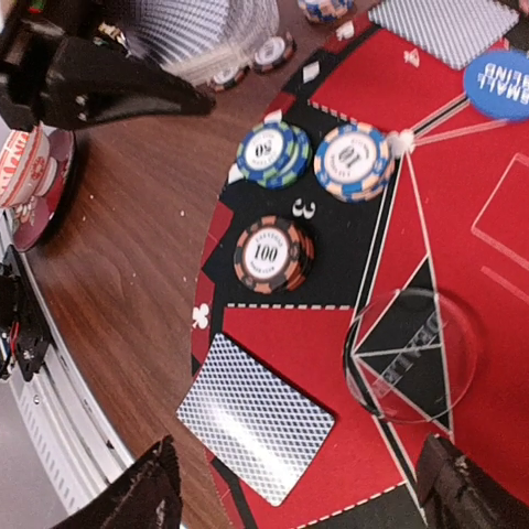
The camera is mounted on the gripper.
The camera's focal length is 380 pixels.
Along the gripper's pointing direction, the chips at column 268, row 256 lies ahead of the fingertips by 5 in.
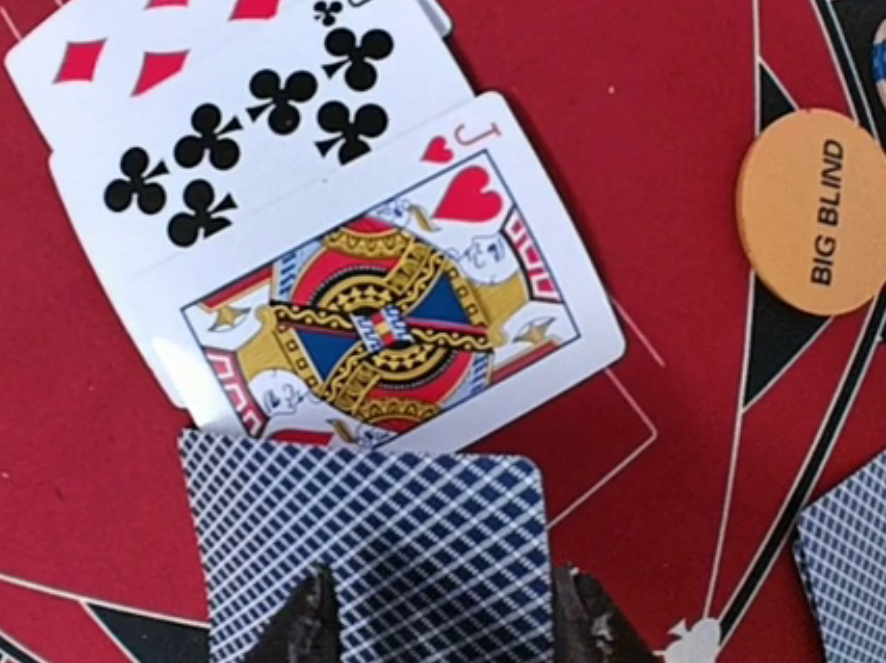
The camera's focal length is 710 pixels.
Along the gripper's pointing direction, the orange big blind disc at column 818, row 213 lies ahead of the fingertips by 3 in.
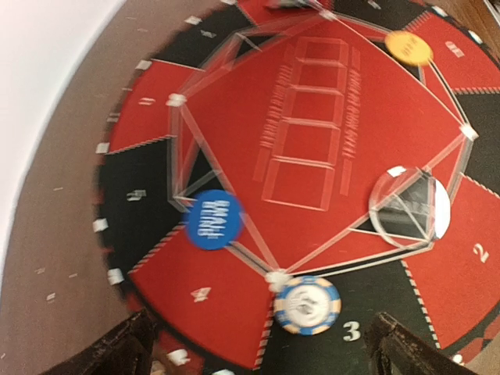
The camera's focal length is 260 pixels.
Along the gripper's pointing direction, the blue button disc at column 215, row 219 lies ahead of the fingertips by 4 in.
